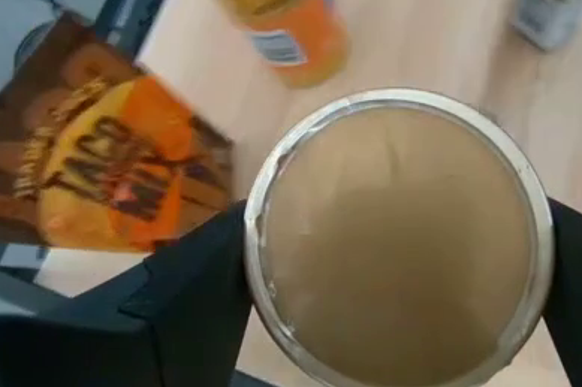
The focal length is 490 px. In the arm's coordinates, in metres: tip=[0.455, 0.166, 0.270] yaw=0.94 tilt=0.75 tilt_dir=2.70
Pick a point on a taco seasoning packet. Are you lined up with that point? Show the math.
Taco seasoning packet: pixel (86, 163)
Going straight down, the gripper lands at: (395, 222)
Offset right in the picture: about -0.118 m
Offset up in the picture: about 0.036 m
Picture right, in the arm's axes = (cos(yaw), sin(yaw)) = (cos(0.94), sin(0.94)) = (0.590, 0.808)
Picture up, in the arm's axes = (-sin(yaw), cos(yaw)) = (-0.808, 0.590)
Move = offset right * picture right + offset up * picture up = -0.118 * (0.590, 0.808) + 0.036 * (-0.808, 0.590) = (-0.099, -0.074) m
Target = tip + move = (0.455, 0.166) + (-0.099, -0.074) = (0.356, 0.092) m
Length of the move = sqrt((-0.099)^2 + (-0.074)^2) = 0.124 m
Lined up (within 0.02 m)? 0.124 >= 0.02, so no
